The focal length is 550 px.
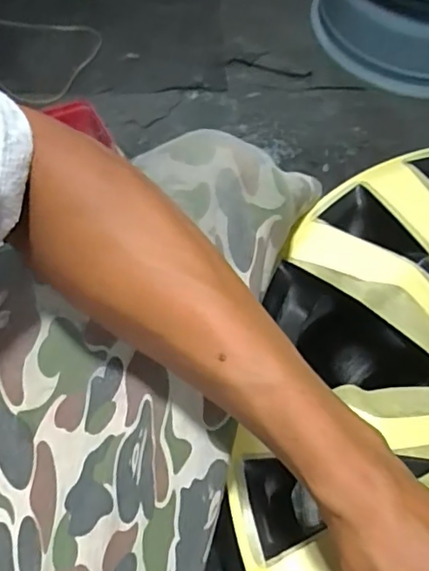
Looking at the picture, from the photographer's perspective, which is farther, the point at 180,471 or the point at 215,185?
the point at 215,185

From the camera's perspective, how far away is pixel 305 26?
1.244 metres

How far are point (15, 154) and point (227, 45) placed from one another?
0.960 metres

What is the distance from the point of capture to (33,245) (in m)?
0.286

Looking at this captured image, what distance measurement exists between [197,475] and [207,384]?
6.3 centimetres

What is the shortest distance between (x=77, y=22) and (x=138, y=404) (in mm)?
1142

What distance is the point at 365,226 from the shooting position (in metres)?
0.446

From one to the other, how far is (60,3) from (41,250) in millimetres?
1220

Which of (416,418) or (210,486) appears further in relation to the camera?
(416,418)

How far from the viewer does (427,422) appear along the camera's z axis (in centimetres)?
33.9

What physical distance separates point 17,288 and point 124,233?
0.107m

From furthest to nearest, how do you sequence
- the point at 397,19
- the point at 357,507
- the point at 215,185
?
the point at 397,19, the point at 215,185, the point at 357,507

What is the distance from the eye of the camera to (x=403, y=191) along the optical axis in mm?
425

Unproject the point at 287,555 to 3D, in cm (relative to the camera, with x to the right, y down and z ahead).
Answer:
(3.9, 14.5, 29.8)

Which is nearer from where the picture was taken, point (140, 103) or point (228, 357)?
point (228, 357)

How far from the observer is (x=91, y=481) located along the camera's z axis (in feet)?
0.946

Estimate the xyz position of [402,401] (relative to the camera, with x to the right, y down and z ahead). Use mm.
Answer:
(120, 74, 345)

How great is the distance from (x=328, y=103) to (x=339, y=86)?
0.177 ft

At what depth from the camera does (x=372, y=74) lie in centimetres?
110.5

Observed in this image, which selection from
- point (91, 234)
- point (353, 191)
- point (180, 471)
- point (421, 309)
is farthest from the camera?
point (353, 191)

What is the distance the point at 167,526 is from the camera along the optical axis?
0.940 feet

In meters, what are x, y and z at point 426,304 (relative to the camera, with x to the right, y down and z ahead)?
(0.149, 0.013, 0.377)

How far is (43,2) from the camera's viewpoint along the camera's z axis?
1.269 metres
